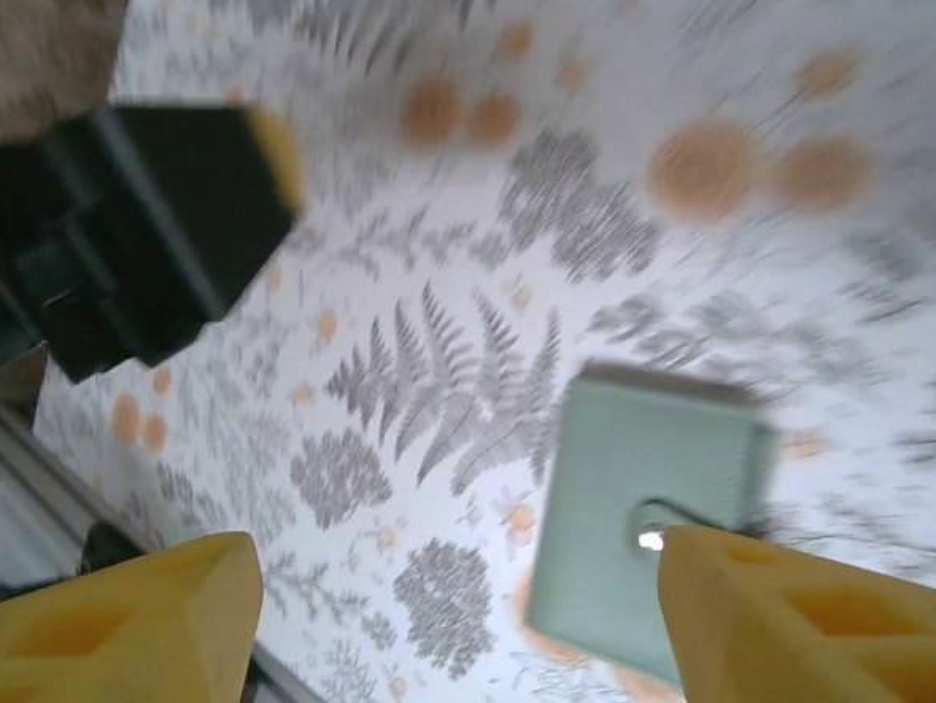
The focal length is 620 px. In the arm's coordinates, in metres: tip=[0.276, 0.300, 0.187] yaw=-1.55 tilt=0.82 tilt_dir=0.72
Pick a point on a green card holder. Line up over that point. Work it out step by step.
Green card holder: at (655, 512)
Going straight down, the gripper lands at: (715, 467)
Gap right in the image: about -0.022 m
Gap up in the image: about -0.018 m
Image right, in the arm's axes = (cos(yaw), sin(yaw)) = (cos(-1.55), sin(-1.55)) = (0.021, -1.000)
Image up, in the arm's axes = (-sin(yaw), cos(yaw)) = (1.000, 0.021)
Move = gap right * image right + gap up * image up = -0.022 * (0.021, -1.000) + (-0.018) * (1.000, 0.021) = (-0.018, 0.022) m
Target = tip + move = (0.276, 0.300) + (-0.018, 0.022) = (0.258, 0.322) m
Length of the move = sqrt((-0.018)^2 + 0.022^2) = 0.028 m
Lined up before moving (within 0.02 m)? 0.028 >= 0.02, so no
